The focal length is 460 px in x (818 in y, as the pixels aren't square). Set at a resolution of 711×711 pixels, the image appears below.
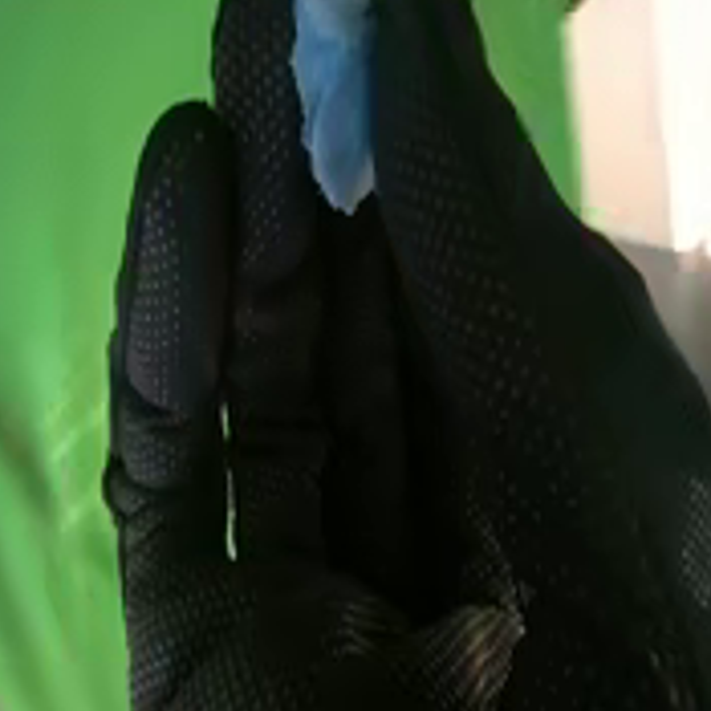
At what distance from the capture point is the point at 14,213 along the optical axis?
1012 millimetres

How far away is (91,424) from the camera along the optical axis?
112.8 centimetres

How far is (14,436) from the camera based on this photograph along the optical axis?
1082 mm

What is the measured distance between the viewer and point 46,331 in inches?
42.19

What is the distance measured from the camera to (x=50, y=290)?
1061 millimetres

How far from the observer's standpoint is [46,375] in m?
1.085

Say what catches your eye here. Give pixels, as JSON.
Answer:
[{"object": "blue flower", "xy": [331, 67]}]

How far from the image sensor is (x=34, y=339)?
1.066 m

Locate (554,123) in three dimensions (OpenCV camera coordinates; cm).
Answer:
(63.4, -41.8, 149.7)

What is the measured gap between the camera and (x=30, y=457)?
1.099 m
